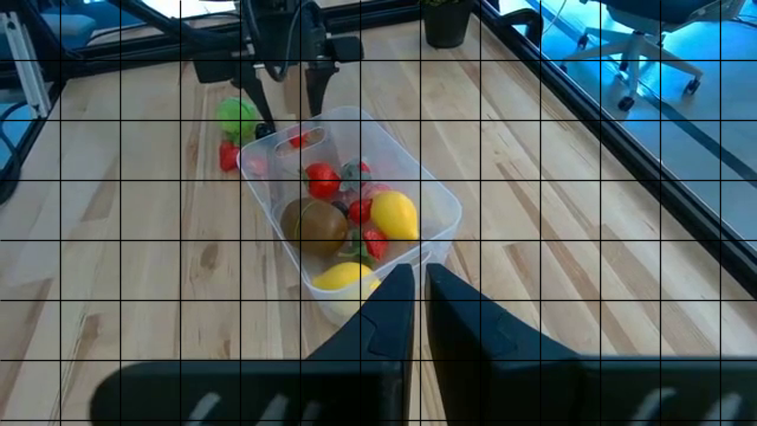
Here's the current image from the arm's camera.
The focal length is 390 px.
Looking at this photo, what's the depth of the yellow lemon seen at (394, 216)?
33.0 centimeters
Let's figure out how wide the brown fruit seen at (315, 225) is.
6.8 centimeters
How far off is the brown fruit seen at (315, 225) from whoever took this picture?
35.4 centimeters
